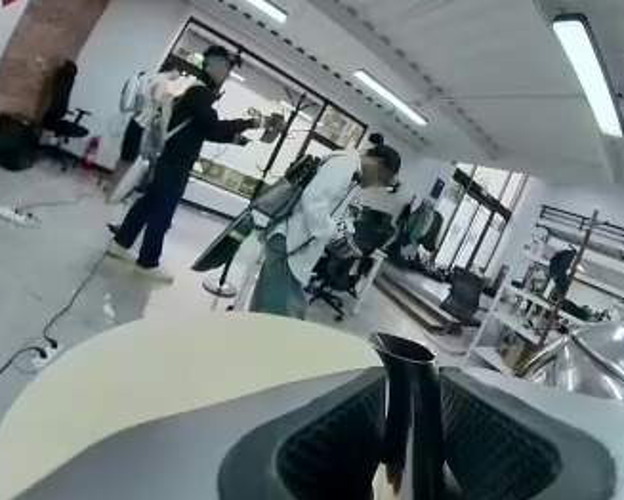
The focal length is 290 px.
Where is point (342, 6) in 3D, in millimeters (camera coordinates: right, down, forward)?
(143, -2537, 2512)

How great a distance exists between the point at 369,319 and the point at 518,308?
1857 millimetres

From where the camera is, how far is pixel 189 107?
198.1 centimetres

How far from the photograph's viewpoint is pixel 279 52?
13.722 ft

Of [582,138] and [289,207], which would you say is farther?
[582,138]

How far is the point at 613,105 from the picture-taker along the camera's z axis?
1118 millimetres

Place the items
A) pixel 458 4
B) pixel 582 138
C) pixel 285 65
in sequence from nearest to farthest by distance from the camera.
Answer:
pixel 458 4, pixel 582 138, pixel 285 65

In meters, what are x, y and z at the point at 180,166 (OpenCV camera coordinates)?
(-0.977, -0.580, 2.125)

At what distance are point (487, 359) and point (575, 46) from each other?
3145mm

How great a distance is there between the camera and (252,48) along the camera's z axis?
13.976 ft

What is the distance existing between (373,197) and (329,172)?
3657 millimetres

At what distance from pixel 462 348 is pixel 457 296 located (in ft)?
2.492

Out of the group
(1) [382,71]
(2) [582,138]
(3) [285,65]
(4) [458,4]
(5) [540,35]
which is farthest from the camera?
(3) [285,65]

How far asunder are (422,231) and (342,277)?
252.6 centimetres

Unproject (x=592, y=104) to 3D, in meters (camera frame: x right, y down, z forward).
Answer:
(1.893, -1.059, 1.252)

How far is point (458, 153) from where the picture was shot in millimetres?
4115

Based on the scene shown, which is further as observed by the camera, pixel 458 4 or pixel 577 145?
pixel 577 145

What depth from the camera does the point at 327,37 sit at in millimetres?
3423

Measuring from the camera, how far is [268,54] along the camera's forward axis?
170.98 inches

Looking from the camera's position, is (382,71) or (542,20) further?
(382,71)

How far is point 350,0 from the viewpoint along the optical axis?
7.792 ft

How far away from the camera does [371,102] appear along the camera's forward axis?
15.491ft

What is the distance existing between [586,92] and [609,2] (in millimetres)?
637
